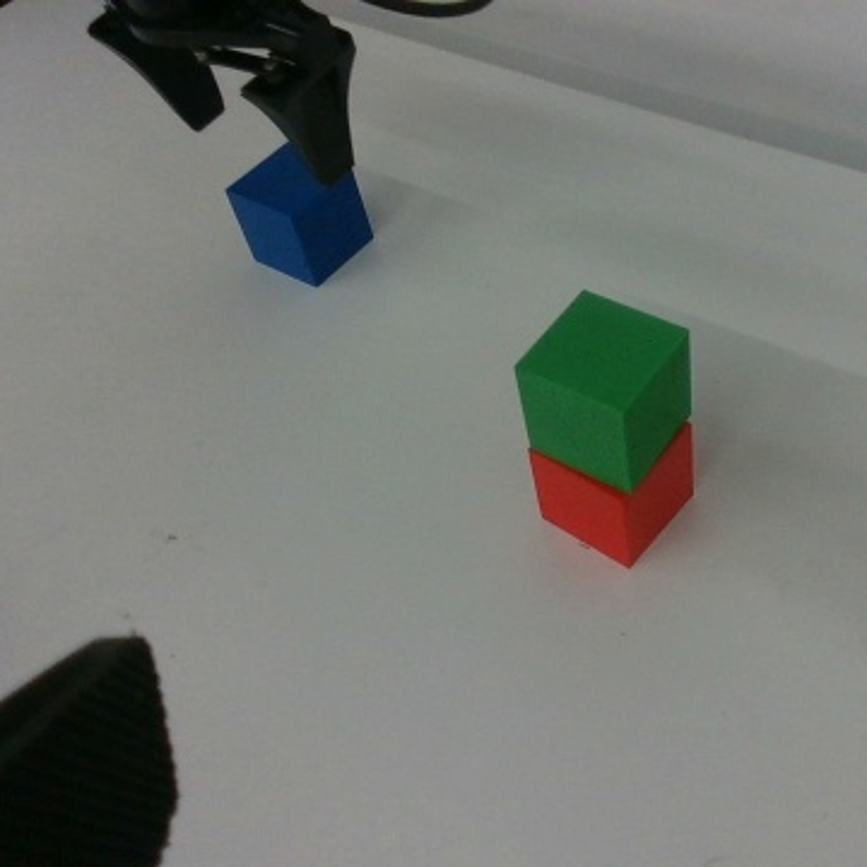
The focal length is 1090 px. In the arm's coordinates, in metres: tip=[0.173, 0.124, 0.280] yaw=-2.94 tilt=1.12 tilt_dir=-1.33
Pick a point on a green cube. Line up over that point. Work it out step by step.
Green cube: at (605, 384)
Going straight down, the gripper lands: below the image
Gap right in the image ≈ -0.003 m
Gap up in the image ≈ 0.236 m
Image right, in the arm's axes = (cos(yaw), sin(yaw)) = (cos(-2.94), sin(-2.94)) = (-0.980, -0.200)
Image up, in the arm's axes = (-sin(yaw), cos(yaw)) = (0.200, -0.980)
Move = gap right × image right + gap up × image up = -0.003 × (-0.980, -0.200) + 0.236 × (0.200, -0.980) = (0.050, -0.231) m
Goal = tip + move = (0.173, 0.124) + (0.050, -0.231) = (0.223, -0.107) m
Length of the move = √(0.050² + (-0.231)²) = 0.236 m
Lined up before moving (within 0.02 m)? 0.236 ≥ 0.02, so no
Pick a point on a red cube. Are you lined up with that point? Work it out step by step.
Red cube: at (608, 502)
Going straight down, the gripper lands: below the image
Gap right in the image ≈ -0.006 m
Gap up in the image ≈ 0.232 m
Image right, in the arm's axes = (cos(yaw), sin(yaw)) = (cos(-2.94), sin(-2.94)) = (-0.980, -0.200)
Image up, in the arm's axes = (-sin(yaw), cos(yaw)) = (0.200, -0.980)
Move = gap right × image right + gap up × image up = -0.006 × (-0.980, -0.200) + 0.232 × (0.200, -0.980) = (0.052, -0.226) m
Goal = tip + move = (0.173, 0.124) + (0.052, -0.226) = (0.225, -0.102) m
Length of the move = √(0.052² + (-0.226)²) = 0.232 m
Lined up (within 0.02 m)? 0.232 ≥ 0.02, so no
